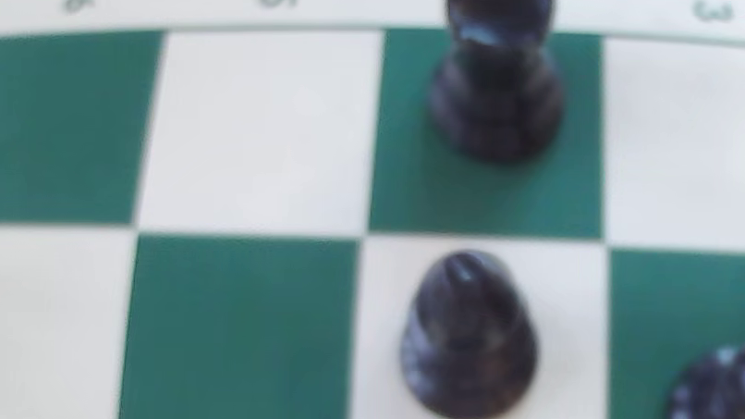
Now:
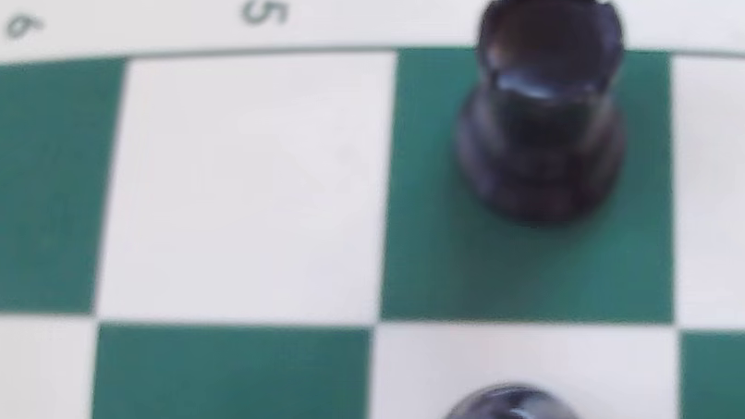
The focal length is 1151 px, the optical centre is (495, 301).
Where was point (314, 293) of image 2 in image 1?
[314, 212]
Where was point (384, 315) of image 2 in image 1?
[371, 229]
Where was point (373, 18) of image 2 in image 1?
[366, 4]
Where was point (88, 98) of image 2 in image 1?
[132, 61]
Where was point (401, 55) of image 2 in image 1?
[387, 33]
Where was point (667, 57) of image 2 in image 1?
[601, 39]
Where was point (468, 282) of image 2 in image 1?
[438, 206]
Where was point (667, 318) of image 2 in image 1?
[598, 237]
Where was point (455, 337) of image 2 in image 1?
[426, 248]
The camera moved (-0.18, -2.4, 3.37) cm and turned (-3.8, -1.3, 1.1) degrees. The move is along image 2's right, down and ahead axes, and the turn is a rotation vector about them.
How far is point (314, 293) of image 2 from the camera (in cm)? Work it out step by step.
Match in image 1: (314, 212)
Lens distortion: small
Corrected for the turn = (314, 212) rotated by (3.8, 1.3, -1.1) degrees = (337, 138)
Disparity in y = 138 - 293 = -155 px
Pixels from centre = 138 - 301 = -163 px
Depth = (focal length * move down - pixels from centre * move ahead) / disparity = (1151 * (-2.4) - (-163) * 3.37) / (-155) = (-2762.4 - (-549.31)) / (-155) = -2213.09 / (-155) = 14.3 cm
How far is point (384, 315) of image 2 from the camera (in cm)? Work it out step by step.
Match in image 1: (371, 229)
Lens distortion: small
Corrected for the turn = (371, 229) rotated by (3.8, 1.3, -1.1) degrees = (395, 154)
Disparity in y = 154 - 315 = -161 px
Pixels from centre = 154 - 301 = -147 px
Depth = (focal length * move down - pixels from centre * move ahead) / disparity = (1151 * (-2.4) - (-147) * 3.37) / (-161) = (-2762.4 - (-495.39)) / (-161) = -2267.01 / (-161) = 14.1 cm
